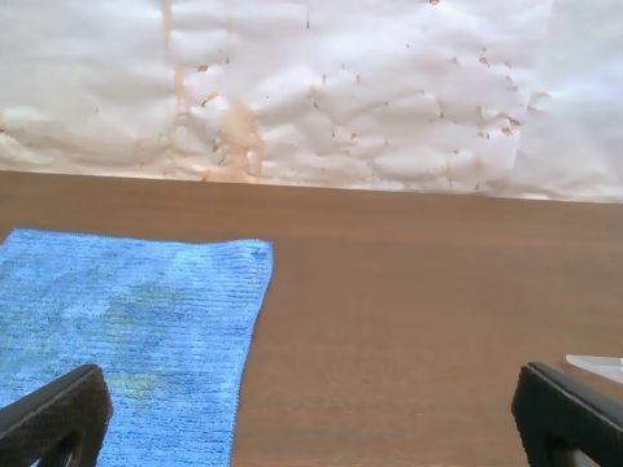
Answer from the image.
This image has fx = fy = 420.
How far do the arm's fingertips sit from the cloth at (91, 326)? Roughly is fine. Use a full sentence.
Measured from the fingertips, the cloth at (91, 326) is 31 centimeters away.
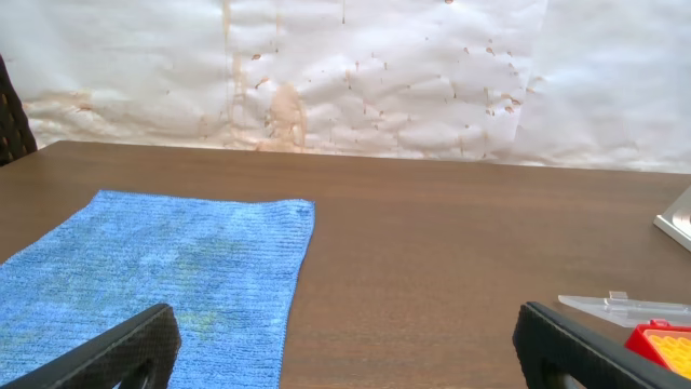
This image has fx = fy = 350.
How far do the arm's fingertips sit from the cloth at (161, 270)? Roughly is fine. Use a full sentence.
Measured from the fingertips, the cloth at (161, 270) is 31 centimeters away.
